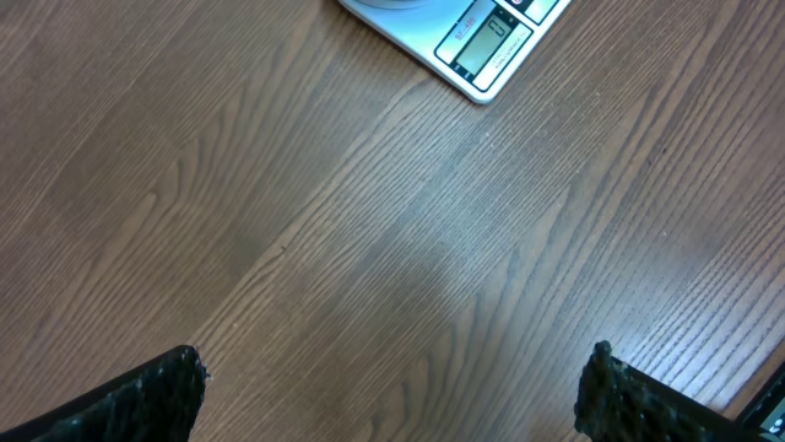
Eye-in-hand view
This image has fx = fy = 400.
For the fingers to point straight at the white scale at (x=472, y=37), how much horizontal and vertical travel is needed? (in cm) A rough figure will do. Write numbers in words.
right by seven centimetres, up by six centimetres
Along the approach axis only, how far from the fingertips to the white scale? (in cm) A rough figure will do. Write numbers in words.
twenty-nine centimetres
